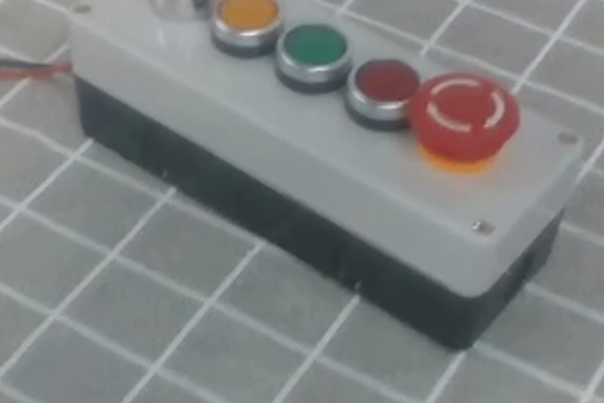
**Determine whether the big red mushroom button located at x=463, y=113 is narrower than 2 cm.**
No

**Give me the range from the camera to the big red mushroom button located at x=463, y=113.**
Close to 44.8 cm.

